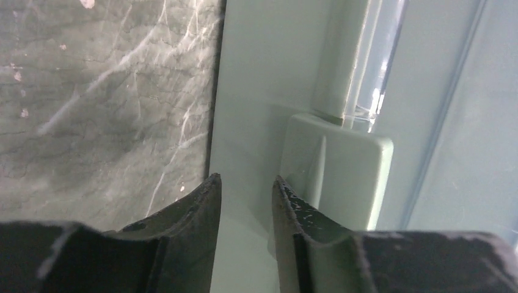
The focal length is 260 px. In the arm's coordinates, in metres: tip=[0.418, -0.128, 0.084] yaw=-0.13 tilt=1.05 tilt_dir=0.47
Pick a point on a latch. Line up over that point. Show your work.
Latch: at (339, 174)
Going straight down, the gripper lands at: (247, 179)
Error right in the image ≈ 0.004 m
Error up in the image ≈ 0.016 m
Image right, in the arm's axes = (cos(yaw), sin(yaw)) = (cos(-0.13), sin(-0.13)) = (0.992, -0.130)
Image up, in the arm's axes = (-sin(yaw), cos(yaw)) = (0.130, 0.992)
Move = error right × image right + error up × image up = 0.004 × (0.992, -0.130) + 0.016 × (0.130, 0.992) = (0.006, 0.015) m
Target = tip + move = (0.418, -0.128) + (0.006, 0.015) = (0.424, -0.113) m
Distance to move = √(0.006² + 0.015²) = 0.016 m
Lined up to begin with (within 0.02 m)? 0.016 < 0.02, so yes
